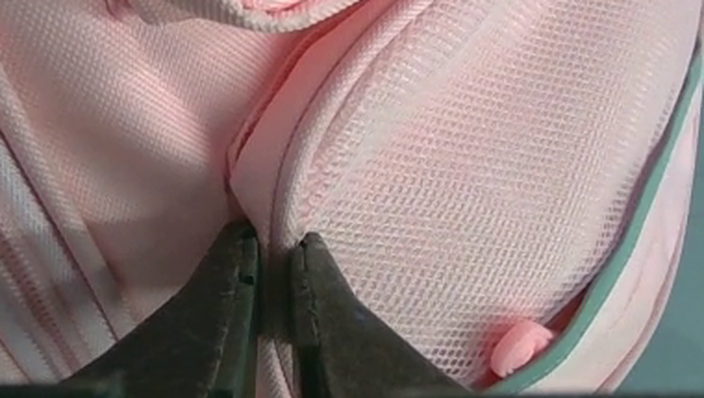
### Can you tell how far the point at (x=636, y=385) is from the camera? Give it in cm. Round it. Tell me briefly.
Roughly 85 cm from the viewpoint.

### Give me the depth of the point at (x=136, y=95). Give it in cm. Round it. Tell me briefly.
12 cm.

### Is the distance from the camera to the point at (x=545, y=197) smaller than the distance from the camera to the point at (x=143, y=104)?
No.

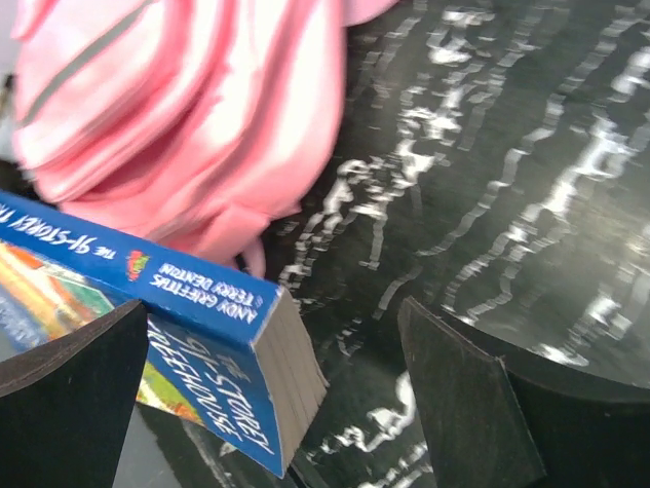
### Can you tell how far the point at (x=88, y=216) is from the camera? Give it in cm. Round it. Tell me briefly.
Roughly 37 cm from the viewpoint.

### Give me the depth of the point at (x=410, y=183). Give it in cm. Round it. Tell me briefly.
35 cm.

### Is the distance from the camera to the point at (x=87, y=17) smaller than the distance from the camera to the point at (x=501, y=392)?
No.

